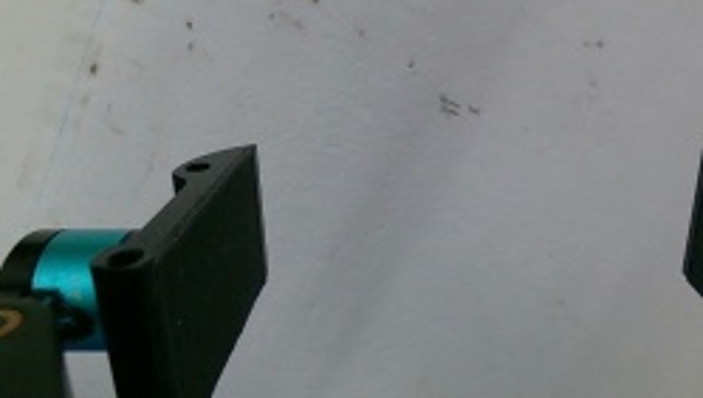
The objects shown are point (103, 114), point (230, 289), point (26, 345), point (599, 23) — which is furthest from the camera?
point (103, 114)

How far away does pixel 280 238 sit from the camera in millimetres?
251

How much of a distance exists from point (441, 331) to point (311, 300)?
2.14 inches

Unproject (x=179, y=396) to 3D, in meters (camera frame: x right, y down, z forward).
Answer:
(-0.020, 0.023, 0.076)

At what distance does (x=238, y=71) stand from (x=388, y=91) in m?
0.058

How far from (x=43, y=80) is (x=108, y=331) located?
20.7cm

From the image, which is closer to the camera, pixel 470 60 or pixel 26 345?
pixel 26 345

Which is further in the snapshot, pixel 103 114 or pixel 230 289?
pixel 103 114

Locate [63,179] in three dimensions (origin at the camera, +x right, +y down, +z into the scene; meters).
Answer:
(-0.113, -0.008, 0.257)

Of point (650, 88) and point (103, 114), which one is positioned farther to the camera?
point (103, 114)

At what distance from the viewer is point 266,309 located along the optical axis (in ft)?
0.845

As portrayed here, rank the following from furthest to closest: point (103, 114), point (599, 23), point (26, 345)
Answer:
1. point (103, 114)
2. point (599, 23)
3. point (26, 345)

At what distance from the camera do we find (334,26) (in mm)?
230

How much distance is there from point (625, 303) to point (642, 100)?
0.082 metres

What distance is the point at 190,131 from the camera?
24.6 cm

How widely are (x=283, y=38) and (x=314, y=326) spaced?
0.116 m

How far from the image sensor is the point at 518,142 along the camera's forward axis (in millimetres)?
230

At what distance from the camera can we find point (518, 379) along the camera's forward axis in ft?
0.822

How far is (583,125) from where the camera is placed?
0.226m

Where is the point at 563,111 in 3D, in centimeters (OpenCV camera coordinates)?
(8.1, -3.3, 22.6)

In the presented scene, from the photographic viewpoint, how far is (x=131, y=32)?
0.241m

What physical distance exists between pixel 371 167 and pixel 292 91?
0.042 m

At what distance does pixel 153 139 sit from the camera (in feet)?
0.816
